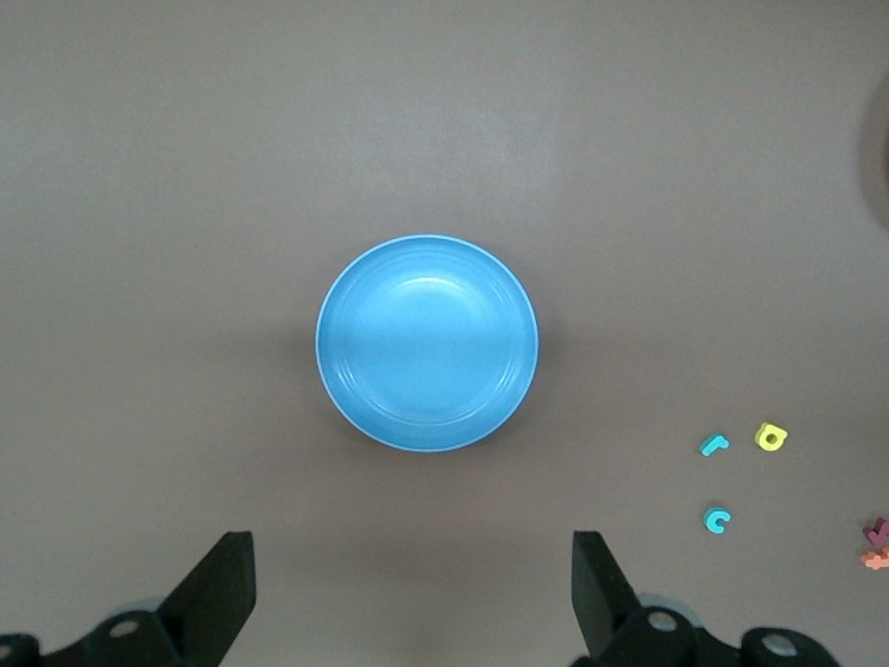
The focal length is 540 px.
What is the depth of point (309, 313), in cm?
49.4
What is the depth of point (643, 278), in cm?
49.6
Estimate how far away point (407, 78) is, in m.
0.458
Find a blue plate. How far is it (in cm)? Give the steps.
Position in the image: (427, 332)
Opposite edges: (316, 343), (536, 343)
Size in pixels = 536 − 316 = 220 px
True size ≈ 19.6 cm
Depth = focal length × true size ÷ size in pixels = 540 × 19.6 ÷ 220 = 48.1 cm
